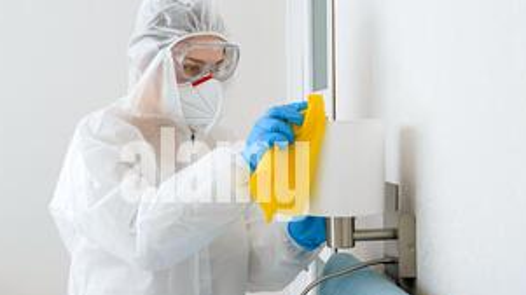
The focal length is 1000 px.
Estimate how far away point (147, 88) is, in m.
2.333
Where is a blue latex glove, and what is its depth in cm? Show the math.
Position in the image: (273, 131)
Edge pixels: (245, 159), (303, 102)
Apparent size = √((303 − 245)² + (159 − 102)²) = 81 px
Real size ≈ 16.3 cm
Depth = focal length × real size ÷ apparent size = 1000 × 16.3 ÷ 81 = 201.2 cm
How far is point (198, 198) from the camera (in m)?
2.001
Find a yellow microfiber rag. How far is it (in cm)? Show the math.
Position in the image: (290, 168)
Edge pixels: (266, 219), (322, 96)
Apparent size = √((322 − 266)² + (219 − 96)²) = 135 px
Real size ≈ 26.7 cm
Depth = focal length × real size ÷ apparent size = 1000 × 26.7 ÷ 135 = 197.8 cm
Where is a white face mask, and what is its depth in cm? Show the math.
Position in the image: (201, 103)
Edge pixels: (198, 131), (207, 81)
Apparent size = √((207 − 198)² + (131 − 81)²) = 51 px
Real size ≈ 12.3 cm
Depth = focal length × real size ÷ apparent size = 1000 × 12.3 ÷ 51 = 241.2 cm
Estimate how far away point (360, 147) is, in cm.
197.8
